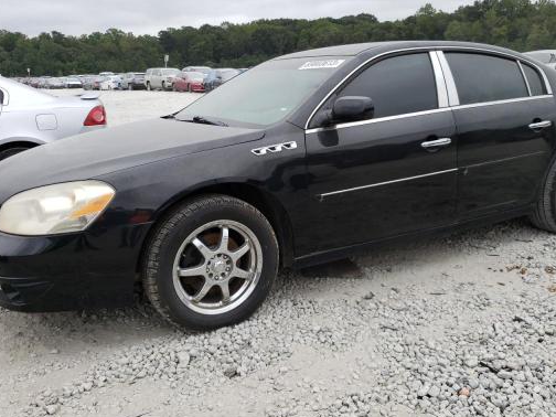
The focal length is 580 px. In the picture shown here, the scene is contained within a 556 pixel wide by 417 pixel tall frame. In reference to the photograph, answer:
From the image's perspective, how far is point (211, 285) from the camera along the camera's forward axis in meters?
3.08

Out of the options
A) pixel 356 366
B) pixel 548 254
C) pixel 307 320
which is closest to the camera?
pixel 356 366

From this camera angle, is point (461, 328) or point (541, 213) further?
point (541, 213)

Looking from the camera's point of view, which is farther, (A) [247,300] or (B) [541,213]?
(B) [541,213]

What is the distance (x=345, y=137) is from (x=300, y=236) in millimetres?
638

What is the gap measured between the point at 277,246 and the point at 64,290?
3.65 feet

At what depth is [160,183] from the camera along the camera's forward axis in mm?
2896

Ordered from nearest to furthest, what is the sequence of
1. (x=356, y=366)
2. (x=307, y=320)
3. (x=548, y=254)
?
(x=356, y=366), (x=307, y=320), (x=548, y=254)

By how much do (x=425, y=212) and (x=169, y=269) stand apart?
169 centimetres

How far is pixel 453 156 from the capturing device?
3718mm

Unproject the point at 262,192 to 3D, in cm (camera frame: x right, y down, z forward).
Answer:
(-9, -9, 317)

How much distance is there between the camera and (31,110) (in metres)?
5.74

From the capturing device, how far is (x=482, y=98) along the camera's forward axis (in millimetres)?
3958

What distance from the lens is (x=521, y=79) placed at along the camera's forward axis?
4.24 meters

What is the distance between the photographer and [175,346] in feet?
9.76

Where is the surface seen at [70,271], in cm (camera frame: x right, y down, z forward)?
(-99, 30, 278)

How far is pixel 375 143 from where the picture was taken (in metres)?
3.42

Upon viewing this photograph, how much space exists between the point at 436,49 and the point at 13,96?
13.6 feet

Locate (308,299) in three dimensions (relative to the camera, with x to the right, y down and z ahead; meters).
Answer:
(0.18, 0.55, 3.50)

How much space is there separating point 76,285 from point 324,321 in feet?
4.34

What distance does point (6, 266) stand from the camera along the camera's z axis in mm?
2746

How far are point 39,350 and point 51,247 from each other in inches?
25.2

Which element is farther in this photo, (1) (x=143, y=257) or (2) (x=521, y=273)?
(2) (x=521, y=273)
